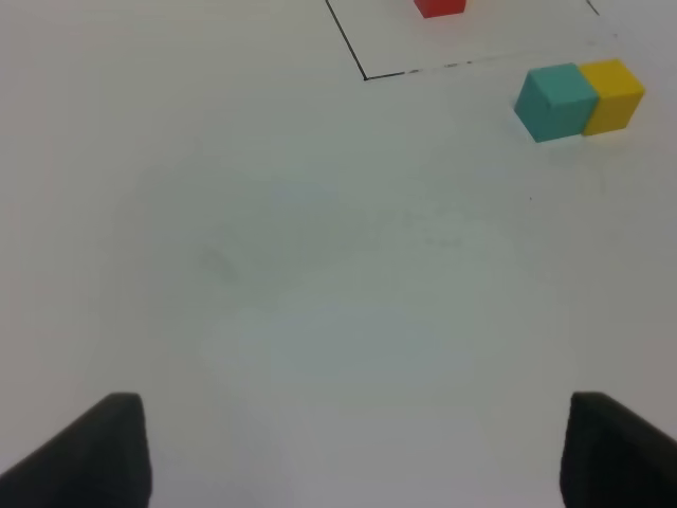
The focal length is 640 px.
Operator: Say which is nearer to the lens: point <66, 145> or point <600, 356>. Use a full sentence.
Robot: In the comparison between point <66, 145> and point <600, 356>, the closer to the camera is point <600, 356>.
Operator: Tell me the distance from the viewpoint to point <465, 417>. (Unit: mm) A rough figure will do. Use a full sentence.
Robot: Seen from the camera, point <465, 417> lies at a depth of 330mm.
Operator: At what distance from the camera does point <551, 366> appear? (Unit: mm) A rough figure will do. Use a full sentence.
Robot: The z-distance from the camera to point <551, 366> is 347mm.
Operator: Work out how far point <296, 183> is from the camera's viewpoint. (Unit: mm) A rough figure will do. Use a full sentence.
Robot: Measured from the camera, point <296, 183> is 414mm away.
